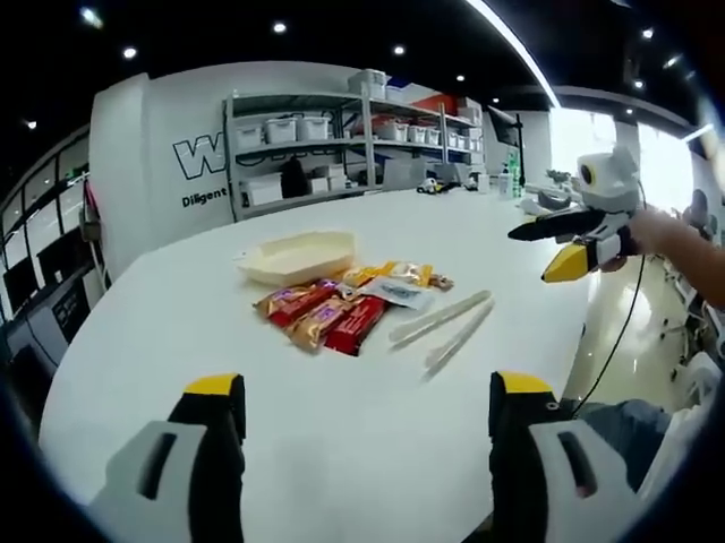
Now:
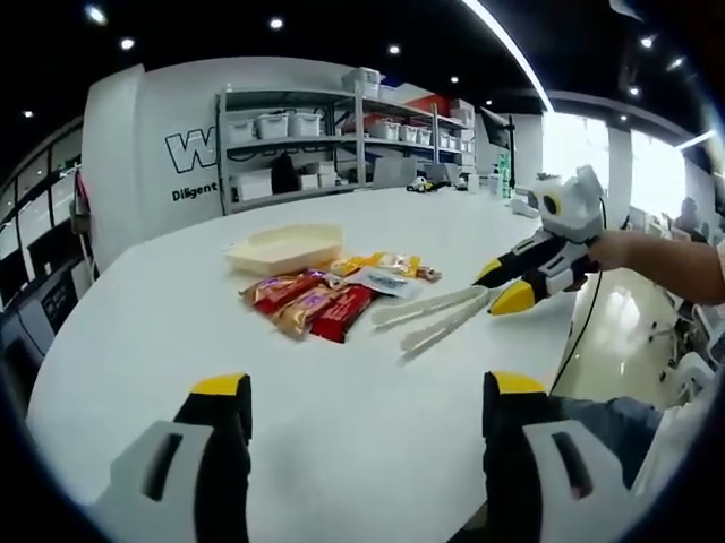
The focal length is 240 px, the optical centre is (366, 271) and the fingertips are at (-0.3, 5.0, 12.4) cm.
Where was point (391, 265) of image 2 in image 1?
[403, 274]
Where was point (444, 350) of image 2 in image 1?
[456, 361]
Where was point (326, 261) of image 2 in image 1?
[339, 271]
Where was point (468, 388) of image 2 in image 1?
[478, 397]
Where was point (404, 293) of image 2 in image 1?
[417, 304]
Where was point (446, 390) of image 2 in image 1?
[458, 401]
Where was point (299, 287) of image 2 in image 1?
[312, 299]
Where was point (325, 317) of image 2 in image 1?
[339, 330]
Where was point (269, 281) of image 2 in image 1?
[282, 292]
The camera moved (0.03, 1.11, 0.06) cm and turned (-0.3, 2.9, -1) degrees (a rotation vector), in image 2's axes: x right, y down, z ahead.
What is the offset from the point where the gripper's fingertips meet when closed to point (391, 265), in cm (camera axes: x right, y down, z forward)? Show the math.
Same point in image 1: (403, 274)
Lens distortion: small
Without the rotation = (403, 274) rotated by (0.3, -2.9, 1) degrees = (391, 273)
Disparity in y = 273 - 265 = 8 px, too small to triangulate
Depth by eye ≈ 32.0 cm
Right of the camera = (x - centre x) * depth / focal length = (391 - 366) * 32.0 / 240 = 3.3 cm
Down from the camera = (y - centre y) * depth / focal length = (265 - 271) * 32.0 / 240 = -0.8 cm
Offset = (right, down, depth) - fingertips = (3.3, -0.8, 32.0) - (-0.3, 5.0, 12.4) = (3.6, -5.8, 19.6) cm
Is that point where the fingertips would close? no
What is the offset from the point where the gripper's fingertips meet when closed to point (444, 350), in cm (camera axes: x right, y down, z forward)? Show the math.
Same point in image 1: (456, 361)
Lens distortion: too large to triangulate
Depth by eye ≈ 18.8 cm
Right of the camera ≈ 6.6 cm
Down from the camera ≈ 6.7 cm
Offset = (right, down, depth) - fingertips = (6.6, 6.7, 18.8) - (-0.3, 5.0, 12.4) = (6.9, 1.7, 6.4) cm
Is that point where the fingertips would close? no
